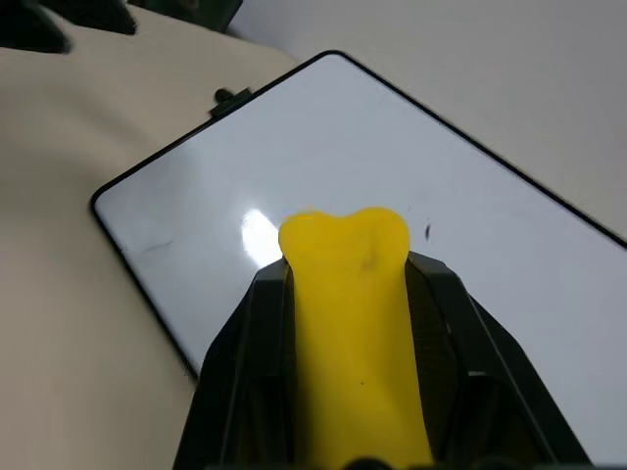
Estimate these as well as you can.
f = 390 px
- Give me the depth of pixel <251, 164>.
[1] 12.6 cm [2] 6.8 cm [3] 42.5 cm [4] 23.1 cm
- 4
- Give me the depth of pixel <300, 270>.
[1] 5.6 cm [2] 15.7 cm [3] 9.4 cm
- 3
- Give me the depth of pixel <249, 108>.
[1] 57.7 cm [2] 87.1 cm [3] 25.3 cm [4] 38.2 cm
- 3
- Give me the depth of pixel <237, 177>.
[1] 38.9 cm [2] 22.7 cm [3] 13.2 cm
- 2
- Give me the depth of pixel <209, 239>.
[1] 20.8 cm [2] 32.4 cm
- 1
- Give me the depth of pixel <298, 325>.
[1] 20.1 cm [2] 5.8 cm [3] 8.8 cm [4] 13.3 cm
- 3
